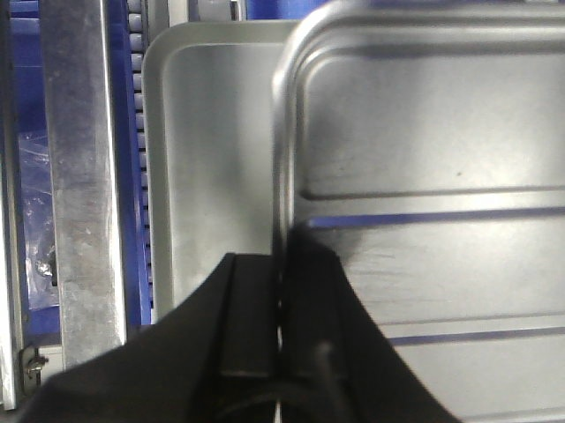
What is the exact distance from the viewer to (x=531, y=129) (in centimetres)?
13.9

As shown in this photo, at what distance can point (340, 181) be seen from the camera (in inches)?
5.17

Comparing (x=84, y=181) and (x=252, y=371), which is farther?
(x=84, y=181)

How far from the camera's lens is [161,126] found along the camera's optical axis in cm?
27.9

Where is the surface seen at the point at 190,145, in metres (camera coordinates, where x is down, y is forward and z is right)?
(-0.031, 0.291, -0.055)

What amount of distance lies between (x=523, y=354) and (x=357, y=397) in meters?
0.130

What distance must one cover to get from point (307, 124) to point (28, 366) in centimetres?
22.8

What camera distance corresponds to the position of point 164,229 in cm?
28.6

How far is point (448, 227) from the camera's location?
0.144 meters

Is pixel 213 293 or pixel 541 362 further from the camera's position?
pixel 541 362

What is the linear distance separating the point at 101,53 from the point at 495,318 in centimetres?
21.9

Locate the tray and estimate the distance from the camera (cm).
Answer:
(423, 132), 13.4 cm

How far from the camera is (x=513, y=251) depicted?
5.84 inches

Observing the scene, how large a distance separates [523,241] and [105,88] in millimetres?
206

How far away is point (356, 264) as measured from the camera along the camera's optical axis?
0.142 metres

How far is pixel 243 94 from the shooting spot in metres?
0.270

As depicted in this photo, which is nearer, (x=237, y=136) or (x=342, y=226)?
(x=342, y=226)

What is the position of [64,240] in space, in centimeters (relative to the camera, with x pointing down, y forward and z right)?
(2.6, 23.5, -11.1)
